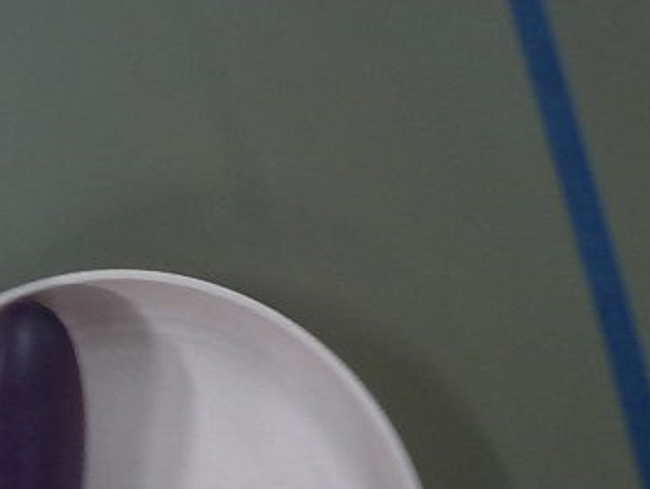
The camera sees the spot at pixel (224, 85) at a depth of 11 inches.
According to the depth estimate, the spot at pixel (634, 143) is 10 inches from the camera.
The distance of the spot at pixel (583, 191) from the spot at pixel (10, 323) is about 7 inches.
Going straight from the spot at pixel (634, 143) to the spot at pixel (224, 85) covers 5 inches.
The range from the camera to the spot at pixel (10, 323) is 10 inches.
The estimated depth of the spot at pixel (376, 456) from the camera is 10 inches.
